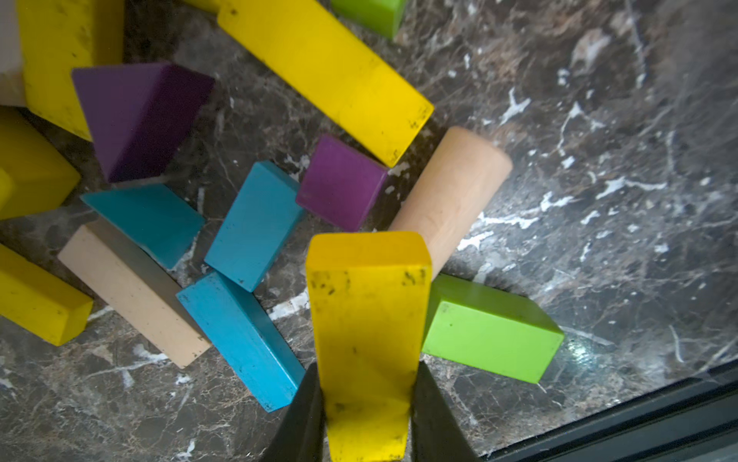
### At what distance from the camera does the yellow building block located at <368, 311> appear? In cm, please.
6.2 cm

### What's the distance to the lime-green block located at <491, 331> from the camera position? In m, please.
0.120 m

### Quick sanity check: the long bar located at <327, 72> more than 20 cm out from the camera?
No

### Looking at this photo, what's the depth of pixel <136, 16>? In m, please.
0.118 m

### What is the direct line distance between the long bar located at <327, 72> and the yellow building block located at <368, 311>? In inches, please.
3.6 in

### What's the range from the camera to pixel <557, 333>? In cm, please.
11.8 cm

